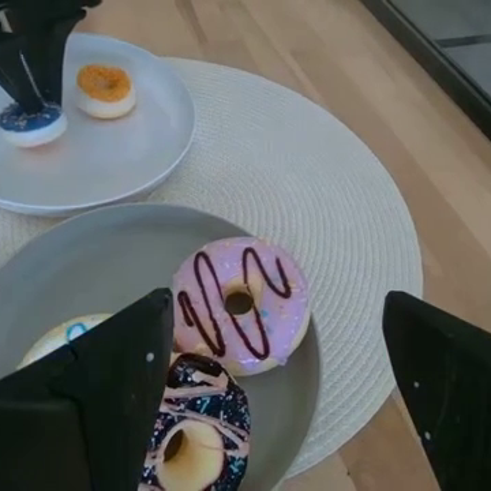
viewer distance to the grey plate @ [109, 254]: 0.280 meters.
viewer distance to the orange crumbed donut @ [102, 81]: 0.353 meters.
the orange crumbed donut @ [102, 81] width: 0.043 meters.
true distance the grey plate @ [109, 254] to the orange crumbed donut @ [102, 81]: 0.157 meters.
